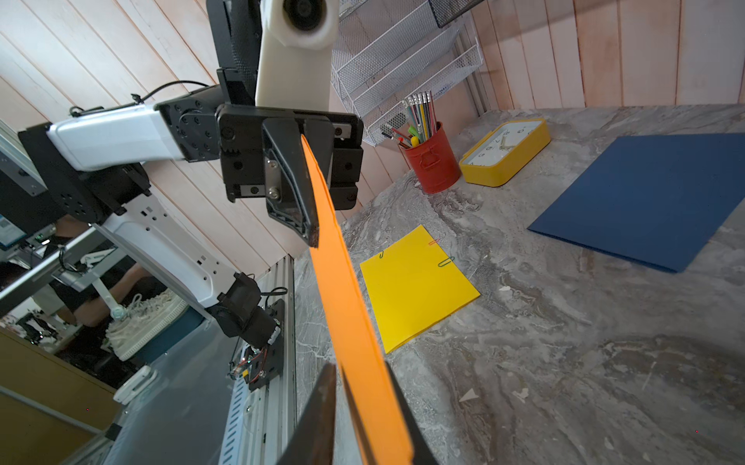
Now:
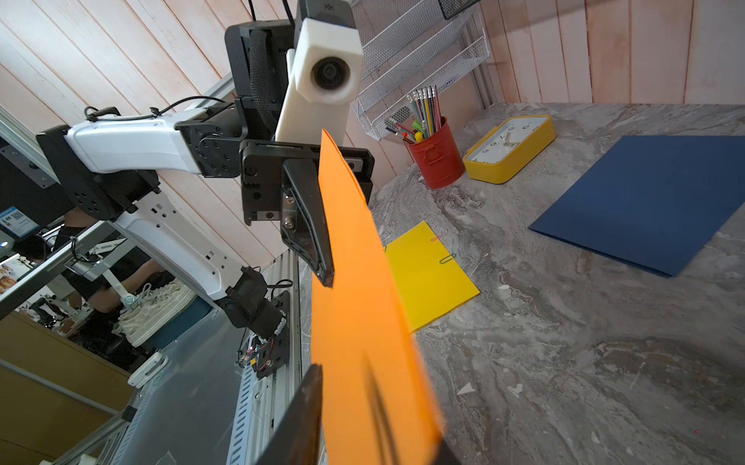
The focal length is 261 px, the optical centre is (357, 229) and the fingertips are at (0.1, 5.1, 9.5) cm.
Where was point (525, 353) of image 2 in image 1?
[530, 355]
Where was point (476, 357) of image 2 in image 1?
[478, 362]
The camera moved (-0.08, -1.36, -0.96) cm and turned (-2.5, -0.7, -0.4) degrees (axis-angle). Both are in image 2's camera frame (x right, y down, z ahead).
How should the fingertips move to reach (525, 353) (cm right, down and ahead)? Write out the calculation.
Same point in image 1: (530, 355)
Lens distortion: small, but non-square pixels can throw off triangulation
Depth by eye: about 28.1 cm
Right of the camera: about 18.2 cm
Down from the camera: about 12.5 cm
From the fingertips = (right, down, depth) - fingertips = (18.2, 12.5, 28.1) - (0.1, 5.1, 9.5) = (18.1, 7.4, 18.6) cm
Between the fingers? no
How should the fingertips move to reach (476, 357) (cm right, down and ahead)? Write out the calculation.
Same point in image 1: (478, 362)
Lens distortion: small
Corrected for the turn = (478, 362) rotated by (2.5, 0.7, 0.4) degrees = (478, 349)
Disparity in y = 349 - 357 = -8 px, too small to triangulate
Depth by eye: about 30.6 cm
Right of the camera: about 14.0 cm
Down from the camera: about 14.1 cm
From the fingertips = (right, down, depth) - fingertips = (14.0, 14.1, 30.6) - (0.1, 5.1, 9.5) = (13.9, 9.0, 21.1) cm
Between the fingers? no
